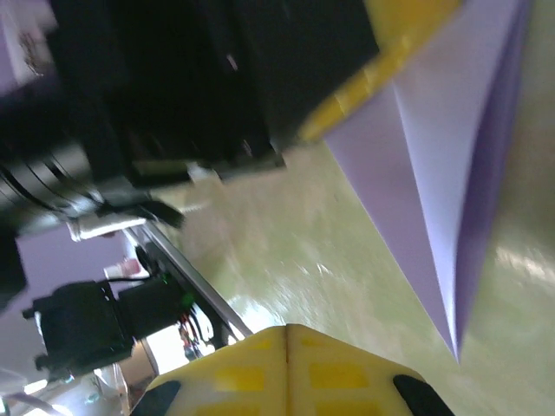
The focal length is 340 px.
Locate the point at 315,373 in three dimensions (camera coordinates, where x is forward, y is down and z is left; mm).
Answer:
(68, 33, -7)

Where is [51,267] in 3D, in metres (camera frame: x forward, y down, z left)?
(0.604, 0.106, 0.413)

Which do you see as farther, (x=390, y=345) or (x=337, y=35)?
(x=390, y=345)

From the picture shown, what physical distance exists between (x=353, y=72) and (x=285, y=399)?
7.4 centimetres

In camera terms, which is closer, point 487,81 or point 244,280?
point 487,81

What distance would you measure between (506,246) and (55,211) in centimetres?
16.2

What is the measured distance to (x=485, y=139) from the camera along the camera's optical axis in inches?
4.17

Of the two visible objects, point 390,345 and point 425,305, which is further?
point 390,345

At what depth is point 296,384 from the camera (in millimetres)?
62

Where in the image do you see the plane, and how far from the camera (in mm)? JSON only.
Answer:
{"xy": [442, 191], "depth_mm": 122}

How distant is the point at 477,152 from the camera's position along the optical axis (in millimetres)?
109

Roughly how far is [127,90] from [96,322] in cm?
32.2

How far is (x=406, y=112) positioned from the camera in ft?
0.410

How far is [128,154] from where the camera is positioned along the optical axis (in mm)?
77

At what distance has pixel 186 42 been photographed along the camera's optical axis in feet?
0.323

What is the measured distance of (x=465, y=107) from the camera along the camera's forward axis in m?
0.108

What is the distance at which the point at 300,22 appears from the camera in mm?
85
